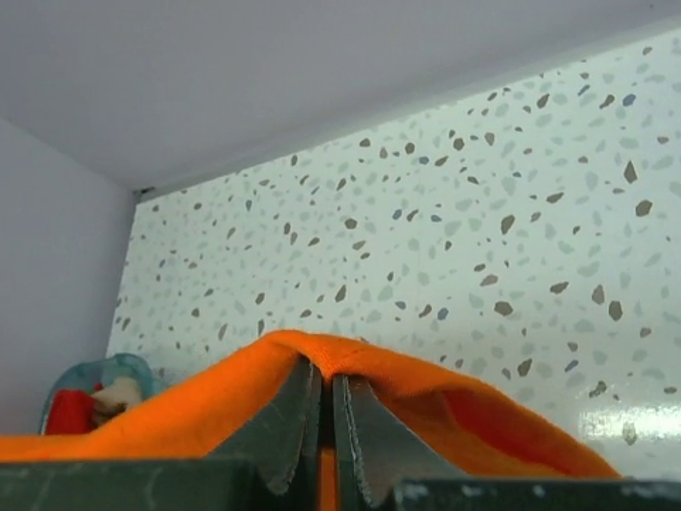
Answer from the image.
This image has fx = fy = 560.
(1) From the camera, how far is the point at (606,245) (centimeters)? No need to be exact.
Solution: Around 58 centimeters.
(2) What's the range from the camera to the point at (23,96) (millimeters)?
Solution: Around 839 millimeters.
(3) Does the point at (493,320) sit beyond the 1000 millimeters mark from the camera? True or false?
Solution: False.
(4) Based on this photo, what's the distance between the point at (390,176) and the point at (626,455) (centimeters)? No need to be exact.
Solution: Around 44 centimeters.
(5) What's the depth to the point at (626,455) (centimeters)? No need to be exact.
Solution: Around 50 centimeters.
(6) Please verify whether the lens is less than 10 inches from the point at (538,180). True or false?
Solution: False.
